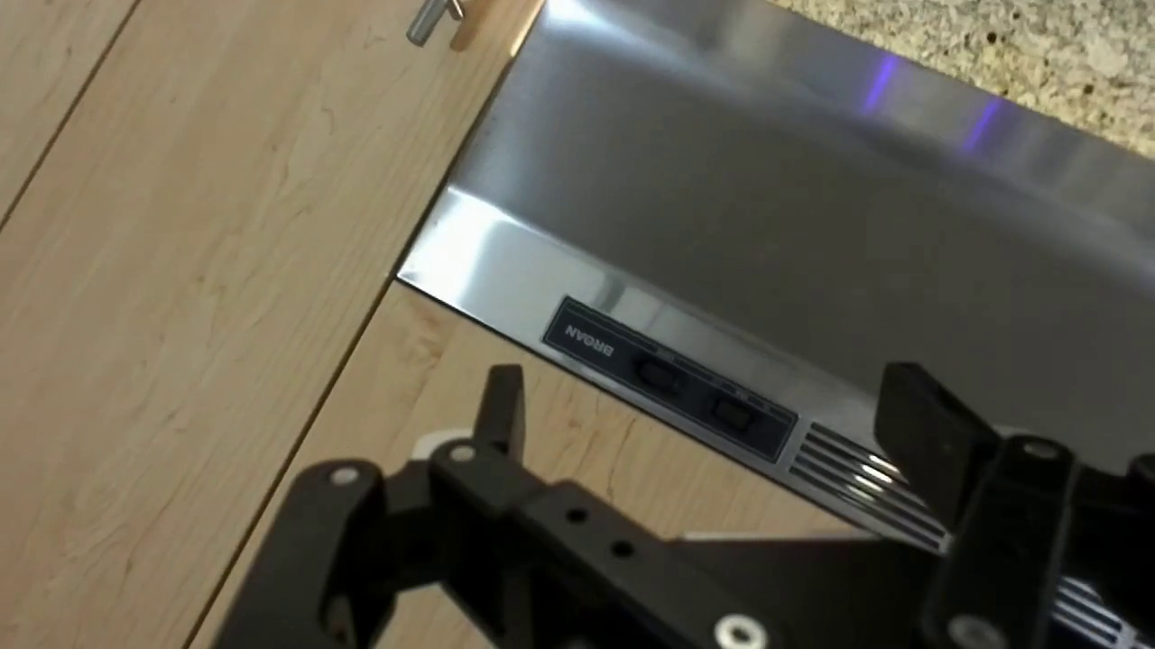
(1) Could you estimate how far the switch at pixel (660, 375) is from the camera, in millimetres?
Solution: 364 millimetres
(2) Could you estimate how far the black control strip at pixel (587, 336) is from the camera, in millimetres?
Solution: 373 millimetres
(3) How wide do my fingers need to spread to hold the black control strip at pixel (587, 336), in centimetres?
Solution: 2.8 centimetres
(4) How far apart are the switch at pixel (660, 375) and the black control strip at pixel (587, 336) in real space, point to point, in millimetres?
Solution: 46 millimetres
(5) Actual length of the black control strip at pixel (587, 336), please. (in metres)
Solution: 0.142 metres
